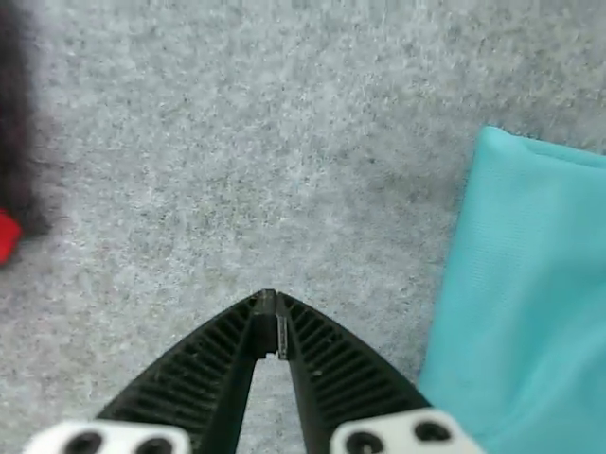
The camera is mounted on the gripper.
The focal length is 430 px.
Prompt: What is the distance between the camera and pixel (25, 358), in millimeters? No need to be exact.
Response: 189 mm

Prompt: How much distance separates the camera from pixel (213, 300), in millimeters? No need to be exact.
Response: 182 mm

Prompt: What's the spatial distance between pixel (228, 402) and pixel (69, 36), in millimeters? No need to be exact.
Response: 140 mm

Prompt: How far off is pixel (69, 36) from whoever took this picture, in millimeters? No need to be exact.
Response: 155 mm

